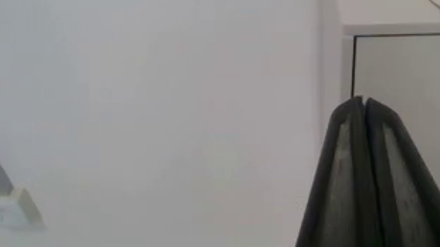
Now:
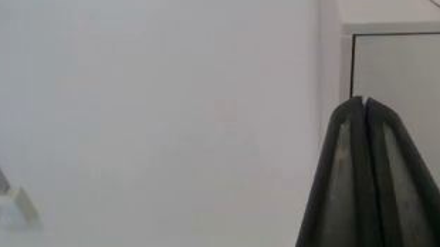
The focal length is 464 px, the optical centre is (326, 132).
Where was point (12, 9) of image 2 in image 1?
[15, 11]
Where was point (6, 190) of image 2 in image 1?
[9, 191]
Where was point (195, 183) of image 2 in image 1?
[197, 184]
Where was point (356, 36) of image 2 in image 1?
[358, 37]
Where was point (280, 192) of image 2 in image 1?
[281, 193]
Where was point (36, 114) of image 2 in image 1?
[39, 115]
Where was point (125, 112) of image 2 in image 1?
[128, 114]
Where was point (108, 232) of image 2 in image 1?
[110, 232]
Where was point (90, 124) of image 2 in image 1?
[92, 125]
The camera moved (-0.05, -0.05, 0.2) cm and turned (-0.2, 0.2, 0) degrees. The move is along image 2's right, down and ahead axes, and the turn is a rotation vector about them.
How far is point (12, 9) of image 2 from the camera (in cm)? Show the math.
Match in image 1: (15, 11)
Lens distortion: small
Corrected for the turn = (15, 11) rotated by (0.2, -0.2, 0) degrees = (12, 9)
Parallax in x = 12 - 12 = 0 px, too small to triangulate
Depth by eye ≈ 53.4 cm
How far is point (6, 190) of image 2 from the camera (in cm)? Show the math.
Match in image 1: (9, 191)
Lens distortion: small
Corrected for the turn = (9, 191) rotated by (0.2, -0.2, 0) degrees = (7, 189)
Parallax in x = 7 - 6 = 1 px, too small to triangulate
Depth by eye ≈ 69.9 cm
